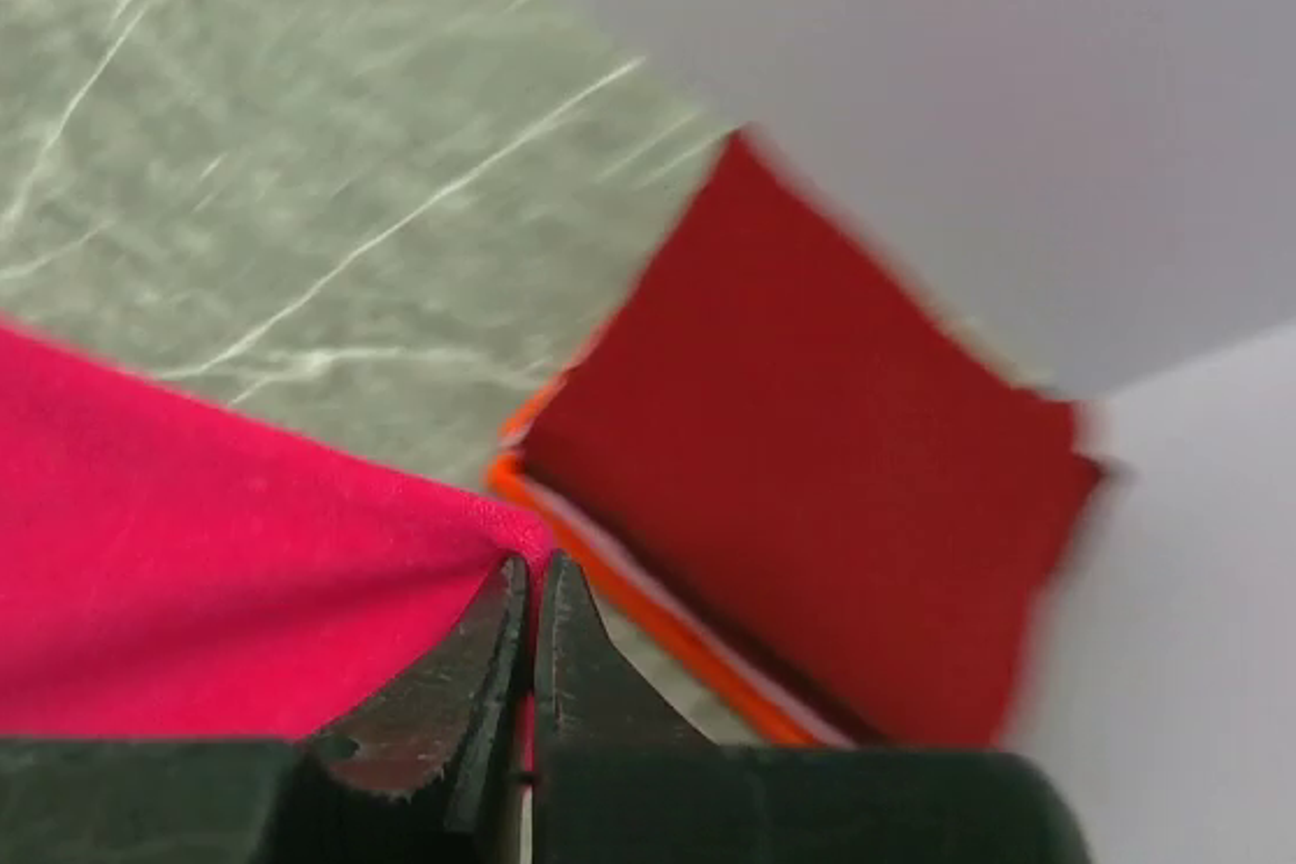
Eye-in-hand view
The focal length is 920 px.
The distance from the camera to the red cloth located at (814, 468) is 15.2 in.
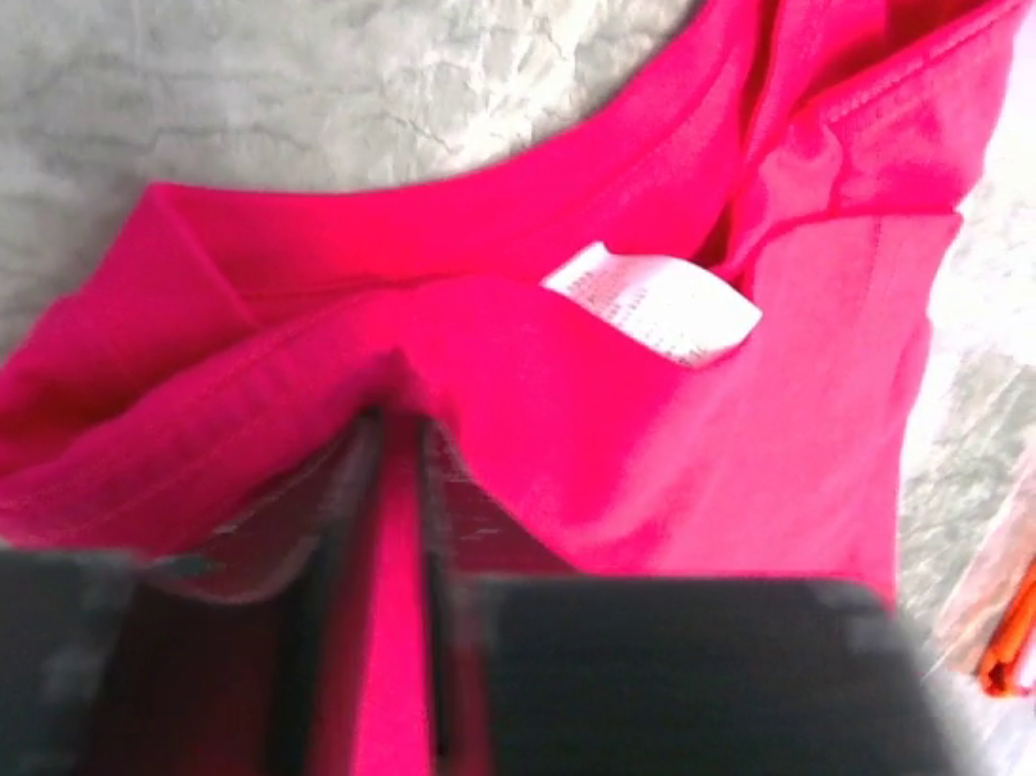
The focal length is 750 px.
The distance from the camera to the small white label located at (663, 300) is 6.2 in.
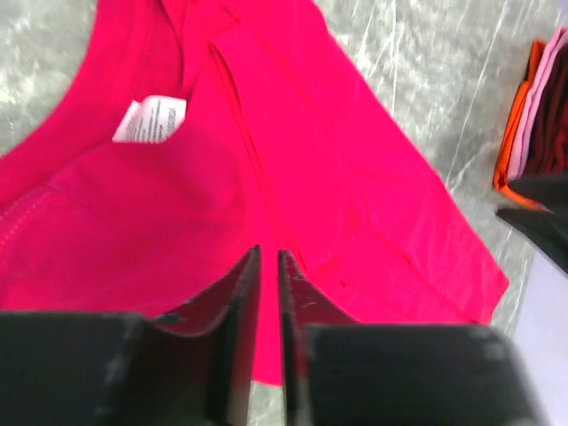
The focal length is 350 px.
The distance from the camera to the small white label is 7.4 in.
